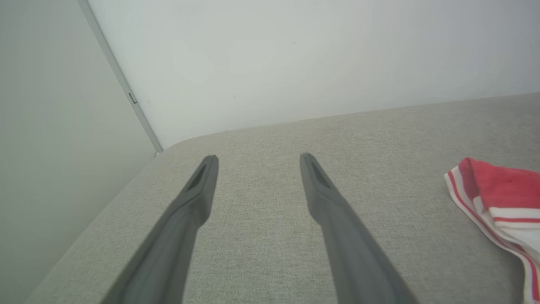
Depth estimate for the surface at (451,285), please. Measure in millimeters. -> Approx. 160mm
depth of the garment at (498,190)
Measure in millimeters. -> Approx. 168mm
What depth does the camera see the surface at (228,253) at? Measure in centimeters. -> Approx. 22.2cm
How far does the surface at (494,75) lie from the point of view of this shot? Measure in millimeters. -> Approx. 544mm
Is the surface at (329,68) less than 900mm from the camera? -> Yes
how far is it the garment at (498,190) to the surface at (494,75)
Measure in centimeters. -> Approx. 61.9cm
